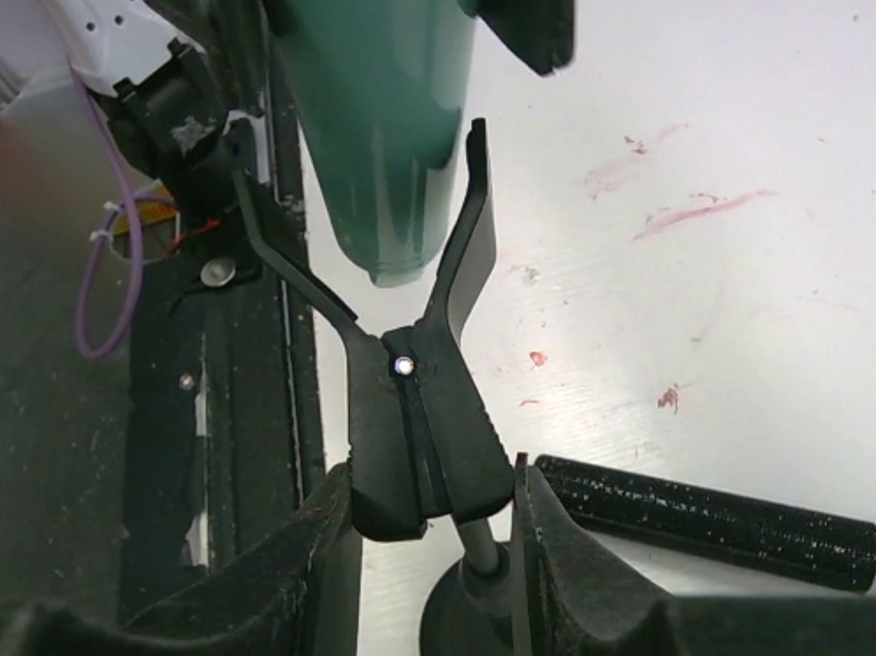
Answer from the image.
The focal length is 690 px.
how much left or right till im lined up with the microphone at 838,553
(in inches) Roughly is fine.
8 inches right
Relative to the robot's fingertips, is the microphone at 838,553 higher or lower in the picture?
lower
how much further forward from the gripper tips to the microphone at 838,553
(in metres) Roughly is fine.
0.08 metres
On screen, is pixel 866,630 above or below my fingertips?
below
